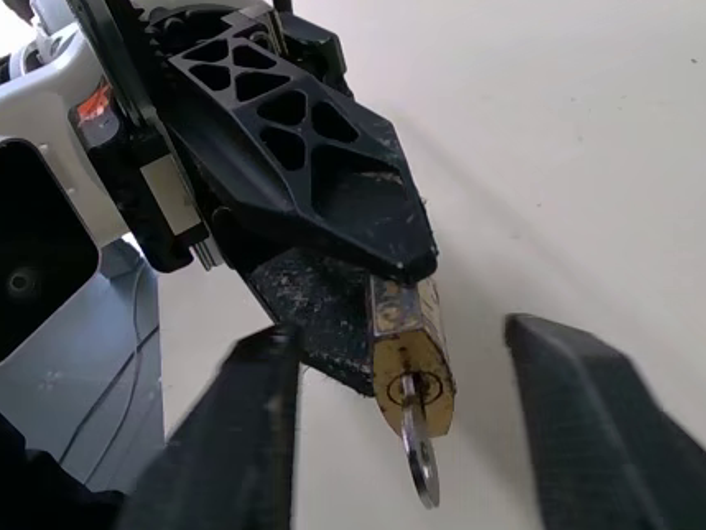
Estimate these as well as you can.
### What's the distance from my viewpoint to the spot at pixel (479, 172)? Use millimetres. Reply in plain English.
The depth is 288 millimetres.

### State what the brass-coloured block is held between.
The jaws of the black gripper.

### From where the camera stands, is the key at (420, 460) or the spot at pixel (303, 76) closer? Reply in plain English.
Should be the key at (420, 460).

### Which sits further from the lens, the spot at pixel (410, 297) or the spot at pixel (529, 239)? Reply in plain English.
That's the spot at pixel (529, 239).

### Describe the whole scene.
A black robotic gripper on a white arm holds a worn brass-coloured padlock with a silver key in it, above a plain off-white surface. Two blurry dark fingers of the camera's own gripper reach in from the bottom edge. At the left, thin cables run over a greyish floor.

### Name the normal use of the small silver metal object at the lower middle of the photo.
Opening a lock.

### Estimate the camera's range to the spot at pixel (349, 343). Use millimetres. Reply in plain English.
Around 115 millimetres.

